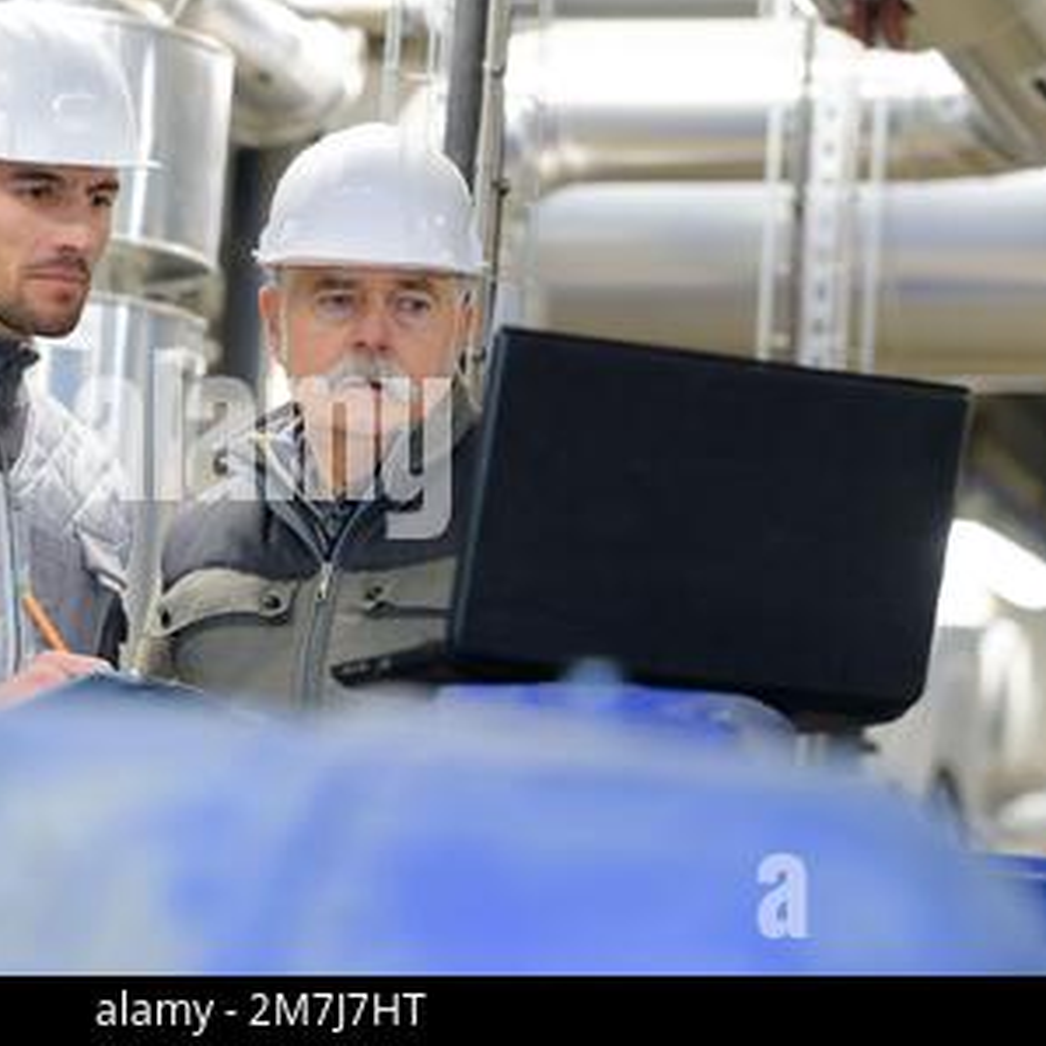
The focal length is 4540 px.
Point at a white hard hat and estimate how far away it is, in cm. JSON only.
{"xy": [22, 92], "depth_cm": 489.3}
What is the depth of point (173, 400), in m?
6.939
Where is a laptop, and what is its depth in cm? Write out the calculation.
Location: (697, 526)
Endpoints: (467, 533), (949, 526)
Size in the image = √((949 - 467)² + (533 - 526)²) = 482 px
Real size ≈ 34.7 cm
Distance = focal length × real size / size in the image = 4540 × 34.7 / 482 = 326.8 cm
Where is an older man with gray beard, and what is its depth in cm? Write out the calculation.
Location: (337, 442)
Endpoints: (267, 701), (407, 141)
Size in the image = √((407 - 267)² + (701 - 141)²) = 577 px
Real size ≈ 59.1 cm
Distance = focal length × real size / size in the image = 4540 × 59.1 / 577 = 465.0 cm
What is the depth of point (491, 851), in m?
2.640
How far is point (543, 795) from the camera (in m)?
2.651
